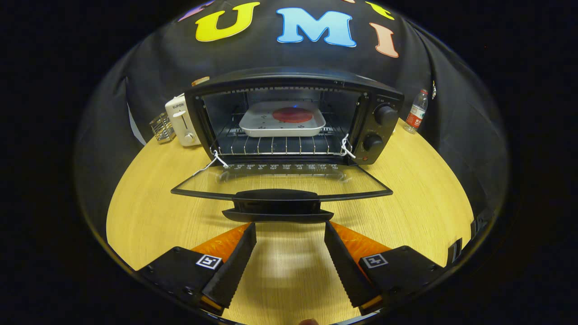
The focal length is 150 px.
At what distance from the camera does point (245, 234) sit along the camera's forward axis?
0.361ft

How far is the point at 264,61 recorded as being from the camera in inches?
17.89

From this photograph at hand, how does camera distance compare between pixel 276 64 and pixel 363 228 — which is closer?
pixel 363 228

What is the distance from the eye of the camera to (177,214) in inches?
6.28

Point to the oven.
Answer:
(293, 113)

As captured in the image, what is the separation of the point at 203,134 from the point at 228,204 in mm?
122

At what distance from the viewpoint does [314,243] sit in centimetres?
15.3

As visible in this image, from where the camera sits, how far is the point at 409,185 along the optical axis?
231 millimetres

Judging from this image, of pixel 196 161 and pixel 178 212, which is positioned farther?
pixel 196 161

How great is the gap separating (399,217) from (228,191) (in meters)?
0.283

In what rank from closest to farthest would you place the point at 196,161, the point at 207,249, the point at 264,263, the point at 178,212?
1. the point at 207,249
2. the point at 264,263
3. the point at 178,212
4. the point at 196,161

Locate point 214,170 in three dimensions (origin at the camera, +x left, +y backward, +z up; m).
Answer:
(0.138, -0.230, -0.012)

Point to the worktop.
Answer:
(149, 212)

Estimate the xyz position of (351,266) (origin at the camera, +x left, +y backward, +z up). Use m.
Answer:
(-0.037, -0.063, -0.074)

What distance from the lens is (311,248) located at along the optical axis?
0.487 ft

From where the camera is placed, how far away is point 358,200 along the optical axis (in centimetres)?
20.7

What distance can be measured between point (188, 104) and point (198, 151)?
17.6cm

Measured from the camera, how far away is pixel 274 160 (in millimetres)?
235

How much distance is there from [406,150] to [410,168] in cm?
9.3
